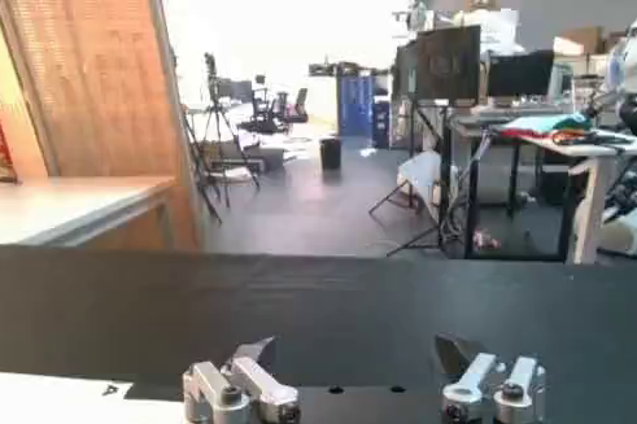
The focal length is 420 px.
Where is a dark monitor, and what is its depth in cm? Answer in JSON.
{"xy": [518, 73], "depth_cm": 390.4}
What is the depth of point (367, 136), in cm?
712.0
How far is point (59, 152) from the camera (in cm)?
149.8
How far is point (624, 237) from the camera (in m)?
2.572
